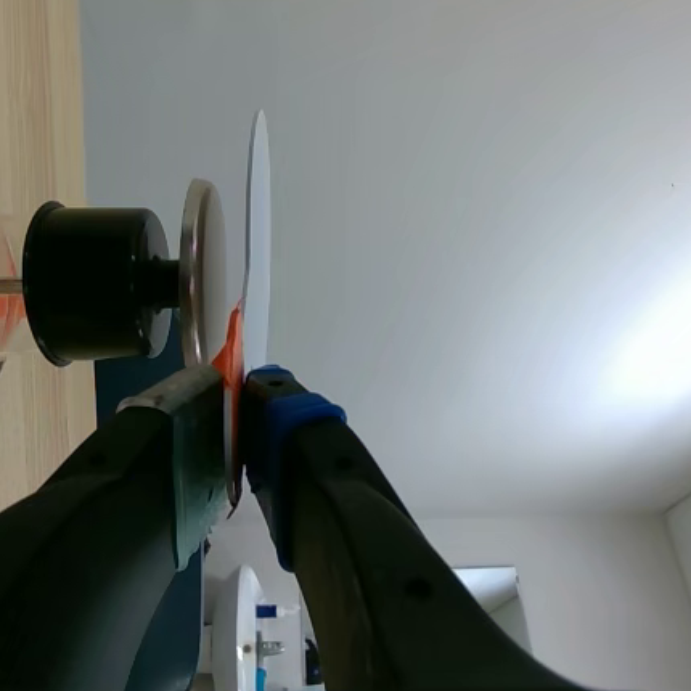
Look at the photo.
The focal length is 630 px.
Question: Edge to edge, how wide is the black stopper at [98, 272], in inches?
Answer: 1.3

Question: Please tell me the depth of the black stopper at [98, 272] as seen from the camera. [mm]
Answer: 140

